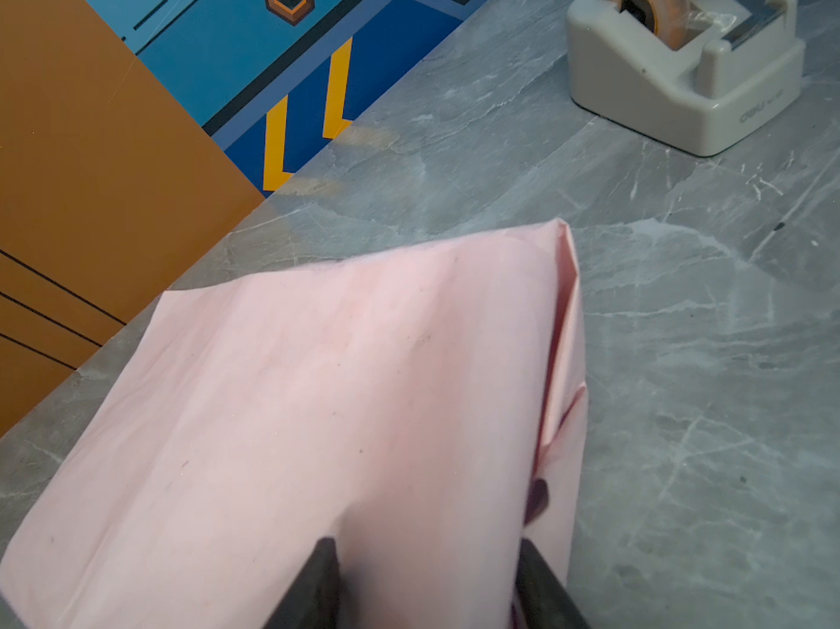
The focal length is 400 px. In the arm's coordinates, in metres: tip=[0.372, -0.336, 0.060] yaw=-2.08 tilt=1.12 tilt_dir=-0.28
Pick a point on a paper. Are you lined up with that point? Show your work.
Paper: pixel (360, 399)
Spot straight below the gripper: (423, 566)
Error right in the picture ≈ -0.015 m
Error up in the picture ≈ 0.040 m
Picture right, in the arm's axes = (cos(yaw), sin(yaw)) = (cos(-2.08), sin(-2.08)) = (-0.487, -0.873)
Picture up, in the arm's axes = (-sin(yaw), cos(yaw)) = (0.873, -0.487)
Move = error right × picture right + error up × picture up = -0.015 × (-0.487, -0.873) + 0.040 × (0.873, -0.487) = (0.042, -0.006) m
New position = tip + move = (0.372, -0.336) + (0.042, -0.006) = (0.414, -0.342) m
Length of the move = √(0.042² + (-0.006)²) = 0.042 m
Lined up (within 0.02 m)? 0.042 ≥ 0.02, so no
